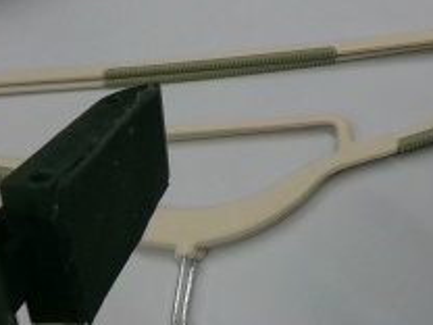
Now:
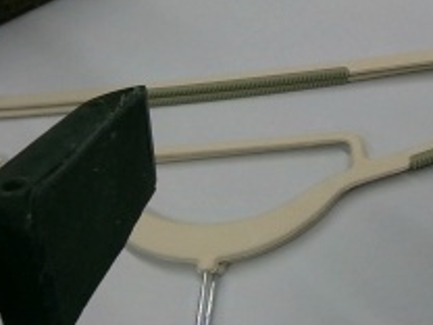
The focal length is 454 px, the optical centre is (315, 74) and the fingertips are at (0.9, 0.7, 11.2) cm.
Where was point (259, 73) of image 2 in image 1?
[244, 52]
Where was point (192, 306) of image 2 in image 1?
[170, 293]
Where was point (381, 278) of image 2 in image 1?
[366, 264]
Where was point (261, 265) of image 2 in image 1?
[241, 251]
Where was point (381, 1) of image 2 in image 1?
out of view
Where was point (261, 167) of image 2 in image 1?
[244, 149]
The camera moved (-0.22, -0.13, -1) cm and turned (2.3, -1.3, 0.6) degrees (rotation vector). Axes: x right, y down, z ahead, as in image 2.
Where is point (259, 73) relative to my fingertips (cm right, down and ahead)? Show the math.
In image 1: (244, 52)
Lens distortion: small
Corrected for the turn = (244, 52) rotated by (-2.3, 1.3, -0.6) degrees = (254, 71)
Parallax in x = 254 - 259 = -5 px, too small to triangulate
Depth by eye ≈ 30.5 cm
Right of the camera = (x - centre x) · depth / focal length = (259 - 315) · 30.5 / 454 = -3.8 cm
Down from the camera = (y - centre y) · depth / focal length = (73 - 74) · 30.5 / 454 = -0.1 cm
From the fingertips = (right, down, depth) - fingertips = (-3.8, -0.1, 30.5) - (0.9, 0.7, 11.2) = (-4.7, -0.8, 19.3) cm
If I closed now, would that point be between the fingertips? no
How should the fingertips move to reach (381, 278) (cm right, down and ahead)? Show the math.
In image 1: (366, 264)
Lens distortion: small
Corrected for the turn = (366, 264) rotated by (-2.3, 1.3, -0.6) degrees = (380, 286)
Parallax in y = 286 - 278 = 8 px, too small to triangulate
Depth by eye ≈ 19.6 cm
Right of the camera = (x - centre x) · depth / focal length = (381 - 315) · 19.6 / 454 = 2.8 cm
Down from the camera = (y - centre y) · depth / focal length = (278 - 74) · 19.6 / 454 = 8.8 cm
From the fingertips = (right, down, depth) - fingertips = (2.8, 8.8, 19.6) - (0.9, 0.7, 11.2) = (1.9, 8.1, 8.4) cm
If I closed now, would that point be between the fingertips? no
